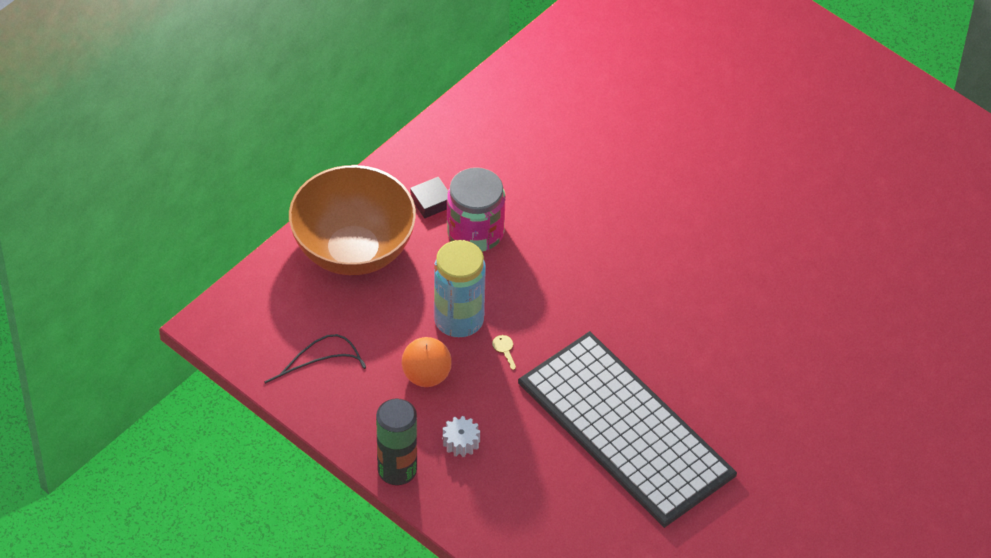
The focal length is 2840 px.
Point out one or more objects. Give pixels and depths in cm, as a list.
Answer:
- jar (476, 208): 394.2 cm
- keyboard (627, 428): 382.3 cm

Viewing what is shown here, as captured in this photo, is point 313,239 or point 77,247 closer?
point 313,239

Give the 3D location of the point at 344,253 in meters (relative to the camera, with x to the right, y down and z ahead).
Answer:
(-0.213, -0.037, 4.011)

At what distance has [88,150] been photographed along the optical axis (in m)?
4.161

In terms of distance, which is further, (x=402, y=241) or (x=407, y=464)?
(x=402, y=241)

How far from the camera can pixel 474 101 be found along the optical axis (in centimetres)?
419.2

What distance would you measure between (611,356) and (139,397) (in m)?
1.103

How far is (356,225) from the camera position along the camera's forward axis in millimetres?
4041

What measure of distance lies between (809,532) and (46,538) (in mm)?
1426

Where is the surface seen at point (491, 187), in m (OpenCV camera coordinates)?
(-0.006, -0.127, 3.964)

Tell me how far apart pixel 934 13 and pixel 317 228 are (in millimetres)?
1754

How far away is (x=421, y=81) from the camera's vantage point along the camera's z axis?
485.2cm

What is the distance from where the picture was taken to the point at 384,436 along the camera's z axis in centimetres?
369.3

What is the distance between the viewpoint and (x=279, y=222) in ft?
15.546

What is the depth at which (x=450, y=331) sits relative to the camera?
3.915m

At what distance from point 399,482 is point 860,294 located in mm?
722

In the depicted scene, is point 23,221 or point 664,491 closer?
point 664,491

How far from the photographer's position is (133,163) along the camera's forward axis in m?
4.277
